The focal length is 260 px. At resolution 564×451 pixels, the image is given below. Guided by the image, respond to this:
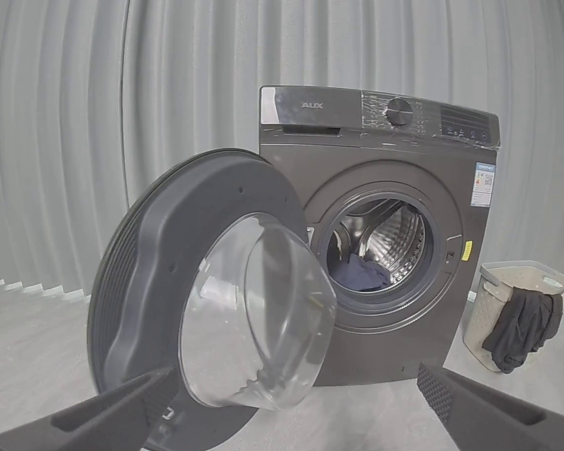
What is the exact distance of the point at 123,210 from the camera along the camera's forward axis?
1.071 metres

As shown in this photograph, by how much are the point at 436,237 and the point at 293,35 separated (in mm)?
958

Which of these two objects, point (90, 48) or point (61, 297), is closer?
point (90, 48)

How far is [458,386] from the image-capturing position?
2.42 inches

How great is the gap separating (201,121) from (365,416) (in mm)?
1222

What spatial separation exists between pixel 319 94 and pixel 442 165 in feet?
1.068

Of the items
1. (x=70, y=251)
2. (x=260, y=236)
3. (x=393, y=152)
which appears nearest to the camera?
(x=260, y=236)

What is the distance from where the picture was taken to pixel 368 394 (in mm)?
685

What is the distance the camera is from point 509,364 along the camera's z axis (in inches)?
23.57

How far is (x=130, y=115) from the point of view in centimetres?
94.9

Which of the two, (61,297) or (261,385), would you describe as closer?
(261,385)

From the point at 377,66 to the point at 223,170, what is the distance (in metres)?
1.064

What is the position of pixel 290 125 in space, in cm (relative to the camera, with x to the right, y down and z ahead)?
(1.6, -20.9, 51.6)

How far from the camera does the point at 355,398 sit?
674mm

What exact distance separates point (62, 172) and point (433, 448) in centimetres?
177.5

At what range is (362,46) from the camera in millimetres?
905

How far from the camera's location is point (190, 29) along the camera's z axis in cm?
88.9

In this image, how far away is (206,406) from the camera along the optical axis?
0.923ft

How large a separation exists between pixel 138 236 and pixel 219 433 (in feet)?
1.023

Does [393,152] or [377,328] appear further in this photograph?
[377,328]

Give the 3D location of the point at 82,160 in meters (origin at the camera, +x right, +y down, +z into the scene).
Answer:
(-0.925, -0.312, 0.996)

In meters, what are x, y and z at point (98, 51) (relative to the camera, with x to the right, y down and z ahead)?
(-0.813, -0.781, 0.865)

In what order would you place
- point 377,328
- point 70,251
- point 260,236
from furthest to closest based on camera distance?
1. point 70,251
2. point 377,328
3. point 260,236
